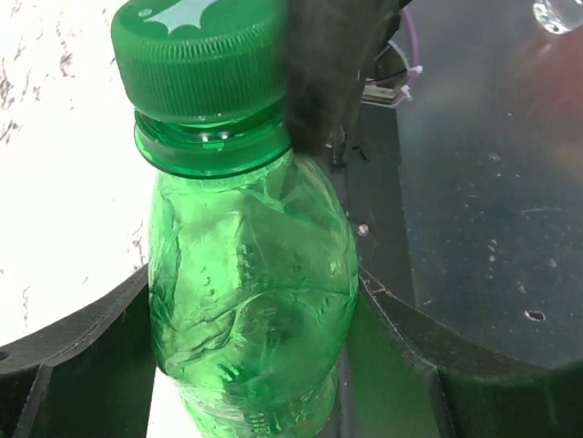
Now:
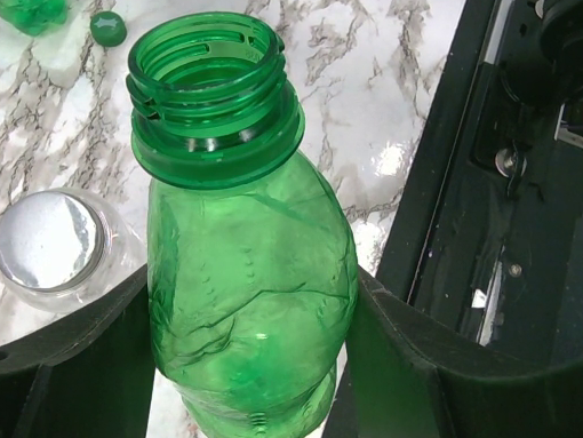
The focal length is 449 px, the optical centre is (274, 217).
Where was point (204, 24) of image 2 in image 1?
moved
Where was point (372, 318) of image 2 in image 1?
on the gripper
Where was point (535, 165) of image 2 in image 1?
[351, 130]
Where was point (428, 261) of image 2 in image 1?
hidden
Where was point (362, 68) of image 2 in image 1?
hidden
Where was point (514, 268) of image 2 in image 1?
[362, 228]
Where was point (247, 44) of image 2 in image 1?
moved
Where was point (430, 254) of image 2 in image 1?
hidden
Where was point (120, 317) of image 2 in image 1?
on the gripper
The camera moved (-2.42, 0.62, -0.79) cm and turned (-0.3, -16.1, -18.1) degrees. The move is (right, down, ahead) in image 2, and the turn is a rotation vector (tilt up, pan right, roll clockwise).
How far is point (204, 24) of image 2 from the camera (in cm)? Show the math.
Same point in image 1: it moved, so can't triangulate
Depth ≈ 8.6 cm
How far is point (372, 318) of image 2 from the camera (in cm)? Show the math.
Same point in image 1: it moves with the camera, so can't triangulate
Depth ≈ 10.1 cm
